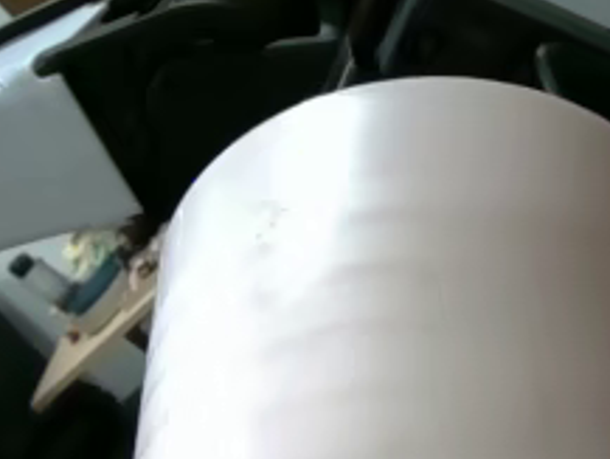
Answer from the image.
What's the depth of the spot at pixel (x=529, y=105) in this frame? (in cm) 9.6 cm
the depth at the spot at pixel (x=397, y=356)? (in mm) 80 mm
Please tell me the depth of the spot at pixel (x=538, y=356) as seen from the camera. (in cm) 8.0 cm
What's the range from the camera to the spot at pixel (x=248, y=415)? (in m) 0.082 m
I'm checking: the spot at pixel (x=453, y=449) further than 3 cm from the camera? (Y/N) Y
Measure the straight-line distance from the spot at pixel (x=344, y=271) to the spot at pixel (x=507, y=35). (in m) 0.081 m
